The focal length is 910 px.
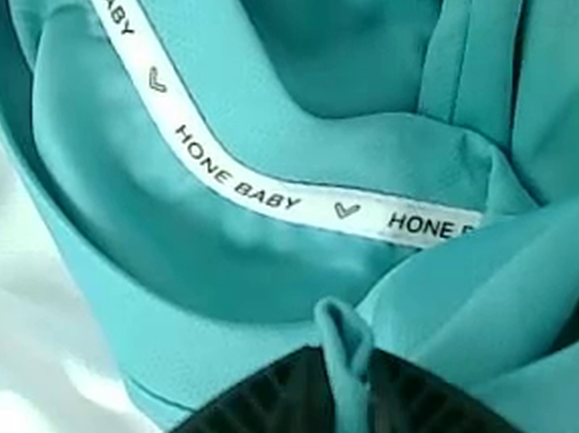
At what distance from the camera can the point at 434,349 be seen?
13.6 centimetres

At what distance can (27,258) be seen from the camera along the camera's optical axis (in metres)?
0.200

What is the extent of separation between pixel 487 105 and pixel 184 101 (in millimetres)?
56

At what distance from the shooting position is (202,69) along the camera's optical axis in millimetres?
165

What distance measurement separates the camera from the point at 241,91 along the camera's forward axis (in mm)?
164

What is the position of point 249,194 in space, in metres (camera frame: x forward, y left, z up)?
(0.168, 0.007, 0.004)

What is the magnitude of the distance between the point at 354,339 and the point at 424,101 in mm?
58

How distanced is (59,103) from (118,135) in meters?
0.011

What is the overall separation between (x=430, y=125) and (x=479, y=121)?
0.036ft

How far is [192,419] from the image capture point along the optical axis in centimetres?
11.4

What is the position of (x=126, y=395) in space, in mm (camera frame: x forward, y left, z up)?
(191, 33, -37)

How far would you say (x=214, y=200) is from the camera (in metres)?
0.169

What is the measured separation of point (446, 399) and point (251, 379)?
26 mm

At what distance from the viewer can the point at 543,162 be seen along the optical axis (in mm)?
169

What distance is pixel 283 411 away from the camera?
115 mm

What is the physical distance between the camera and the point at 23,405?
17.8 centimetres

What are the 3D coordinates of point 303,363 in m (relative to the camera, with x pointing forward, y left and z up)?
(0.126, -0.002, -0.020)

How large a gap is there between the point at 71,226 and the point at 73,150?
0.014 meters

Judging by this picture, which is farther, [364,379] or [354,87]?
[354,87]
